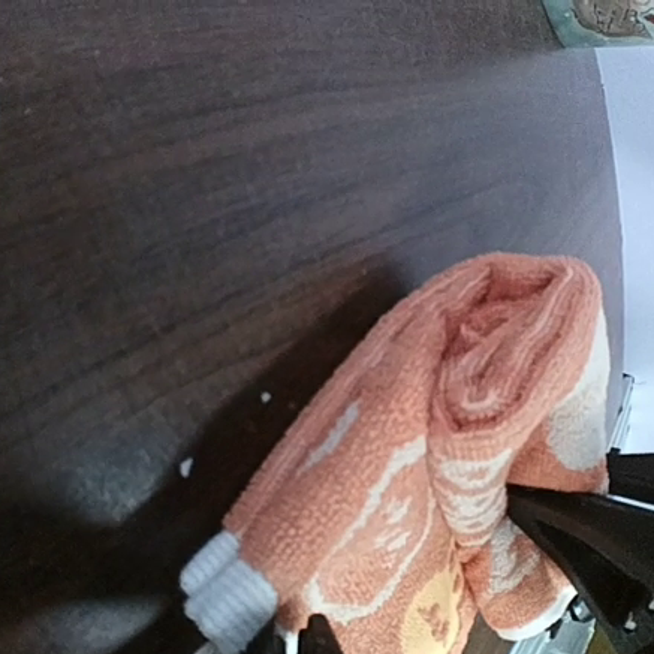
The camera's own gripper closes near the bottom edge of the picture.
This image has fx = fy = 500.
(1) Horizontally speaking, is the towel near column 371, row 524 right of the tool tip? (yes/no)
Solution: Yes.
